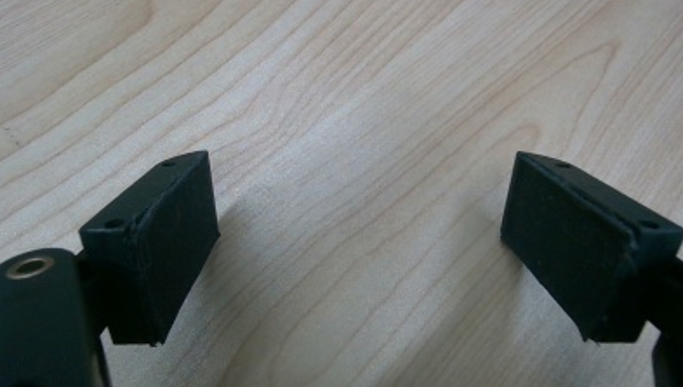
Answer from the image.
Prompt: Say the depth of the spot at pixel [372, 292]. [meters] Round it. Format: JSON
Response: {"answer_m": 0.10}

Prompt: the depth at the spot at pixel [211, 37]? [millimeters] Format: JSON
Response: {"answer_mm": 129}

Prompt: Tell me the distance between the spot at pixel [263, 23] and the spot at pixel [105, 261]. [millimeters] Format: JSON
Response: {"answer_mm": 100}

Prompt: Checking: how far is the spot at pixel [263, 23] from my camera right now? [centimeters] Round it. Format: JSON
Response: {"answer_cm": 13}

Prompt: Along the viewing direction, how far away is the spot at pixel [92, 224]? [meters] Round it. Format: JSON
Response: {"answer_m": 0.06}

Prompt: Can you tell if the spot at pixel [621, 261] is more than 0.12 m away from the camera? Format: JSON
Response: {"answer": false}

